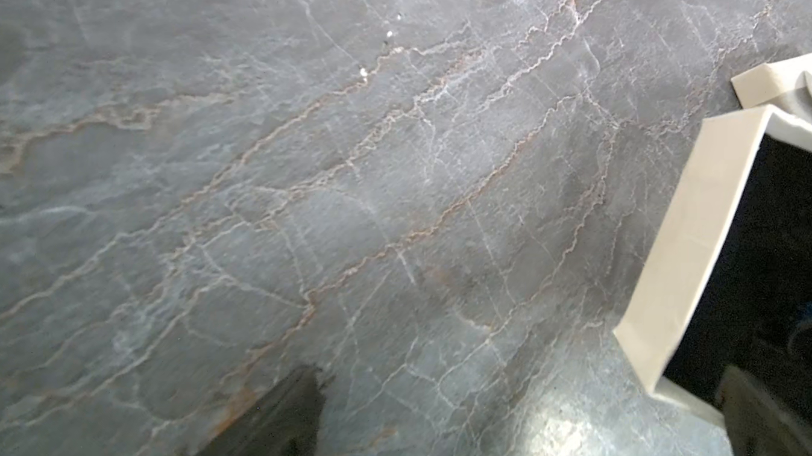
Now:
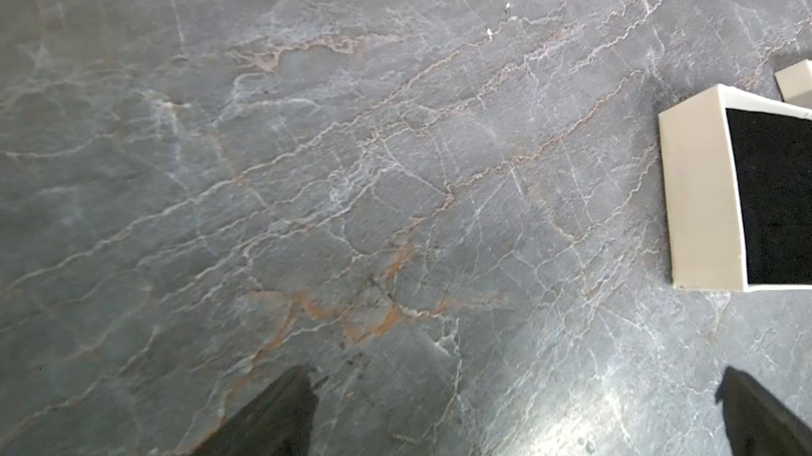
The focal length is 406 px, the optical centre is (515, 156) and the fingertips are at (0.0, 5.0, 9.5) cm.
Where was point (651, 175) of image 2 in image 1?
[589, 226]
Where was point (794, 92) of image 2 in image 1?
[755, 101]
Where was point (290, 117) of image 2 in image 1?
[43, 238]
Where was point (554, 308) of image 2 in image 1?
[465, 431]
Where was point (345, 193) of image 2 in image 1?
[139, 335]
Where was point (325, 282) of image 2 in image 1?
out of view
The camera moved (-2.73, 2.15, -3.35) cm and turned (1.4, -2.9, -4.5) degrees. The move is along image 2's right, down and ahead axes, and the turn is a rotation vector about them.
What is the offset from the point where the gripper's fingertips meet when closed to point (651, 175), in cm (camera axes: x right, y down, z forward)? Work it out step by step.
Match in image 1: (589, 226)
Lens distortion: small
Without the rotation = (589, 226) rotated by (-1.4, 2.9, 4.5) degrees = (605, 244)
Parallax in y = 244 - 175 = 69 px
Pixels from centre = 244 - 156 = 88 px
Depth = (focal length × move down - pixels from centre × move ahead) / parallax = (406 × 2.15 - 88 × (-3.35)) / 69 = (872.9 - (-294.8)) / 69 = 1167.7 / 69 = 16.9 cm
Right of the camera = (x - centre x) × depth / focal length = (651 - 515) × 16.9 / 406 = 5.7 cm
Down from the camera = (y - centre y) × depth / focal length = (175 - 156) × 16.9 / 406 = 0.8 cm
From the fingertips = (right, down, depth) - fingertips = (5.7, 0.8, 16.9) - (0.0, 5.0, 9.5) = (5.7, -4.2, 7.4) cm
Between the fingers? no
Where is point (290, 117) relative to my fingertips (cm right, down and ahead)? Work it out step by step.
Match in image 1: (43, 238)
Lens distortion: small
Without the rotation = (43, 238) rotated by (-1.4, 2.9, 4.5) degrees = (82, 209)
Parallax in x = 82 - 290 = -208 px
Pixels from centre = 82 - 515 = -433 px
Depth = (focal length × move right - pixels from centre × move ahead) / parallax = (406 × (-2.73) - (-433) × (-3.35)) / (-208) = (-1108.38 - 1450.55) / (-208) = -2558.93 / (-208) = 12.3 cm
Right of the camera = (x - centre x) × depth / focal length = (290 - 515) × 12.3 / 406 = -6.8 cm
Down from the camera = (y - centre y) × depth / focal length = (117 - 156) × 12.3 / 406 = -1.2 cm
From the fingertips = (right, down, depth) - fingertips = (-6.8, -1.2, 12.3) - (0.0, 5.0, 9.5) = (-6.8, -6.2, 2.8) cm
Between the fingers? no
